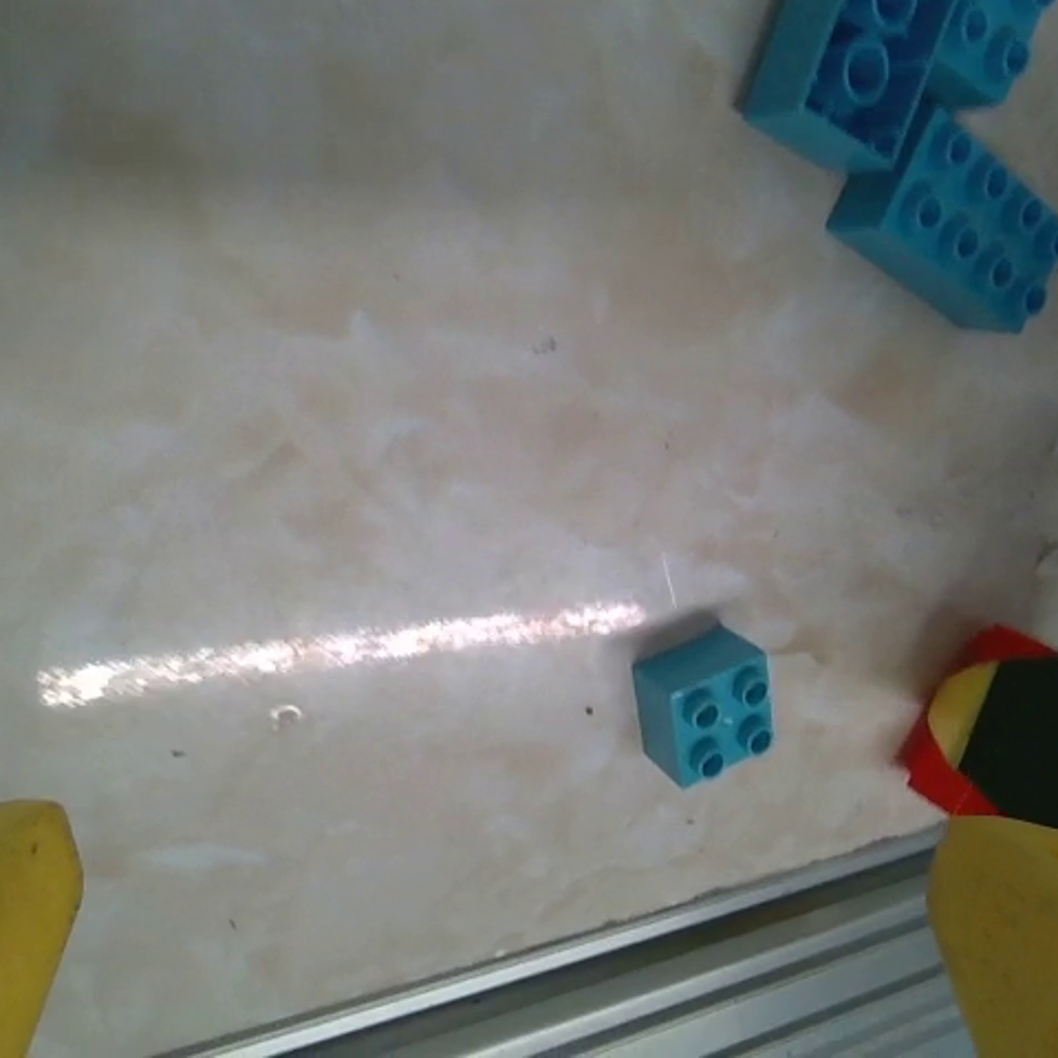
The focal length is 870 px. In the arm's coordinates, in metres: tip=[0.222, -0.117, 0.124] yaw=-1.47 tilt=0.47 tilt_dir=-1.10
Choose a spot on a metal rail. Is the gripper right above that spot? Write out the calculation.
Metal rail: at (693, 970)
Going straight down, the gripper lands at: (284, 557)
Error right in the picture ≈ 0.127 m
Error up in the picture ≈ -0.168 m
Picture right, in the arm's axes = (cos(yaw), sin(yaw)) = (cos(-1.47), sin(-1.47)) = (0.101, -0.995)
Picture up, in the arm's axes = (-sin(yaw), cos(yaw)) = (0.995, 0.101)
Move = error right × picture right + error up × picture up = 0.127 × (0.101, -0.995) + (-0.168) × (0.995, 0.101) = (-0.154, -0.143) m
New position = tip + move = (0.222, -0.117) + (-0.154, -0.143) = (0.068, -0.260) m
Distance to move = √((-0.154)² + (-0.143)²) = 0.210 m
Lined up (within 0.02 m)? 0.210 ≥ 0.02, so no
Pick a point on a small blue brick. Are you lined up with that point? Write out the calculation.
Small blue brick: at (706, 704)
Going straight down, the gripper lands at: (284, 557)
Error right in the picture ≈ 0.101 m
Error up in the picture ≈ -0.047 m
Picture right, in the arm's axes = (cos(yaw), sin(yaw)) = (cos(-1.47), sin(-1.47)) = (0.101, -0.995)
Picture up, in the arm's axes = (-sin(yaw), cos(yaw)) = (0.995, 0.101)
Move = error right × picture right + error up × picture up = 0.101 × (0.101, -0.995) + (-0.047) × (0.995, 0.101) = (-0.037, -0.105) m
New position = tip + move = (0.222, -0.117) + (-0.037, -0.105) = (0.185, -0.222) m
Distance to move = √((-0.037)² + (-0.105)²) = 0.111 m
Lined up (within 0.02 m)? 0.111 ≥ 0.02, so no
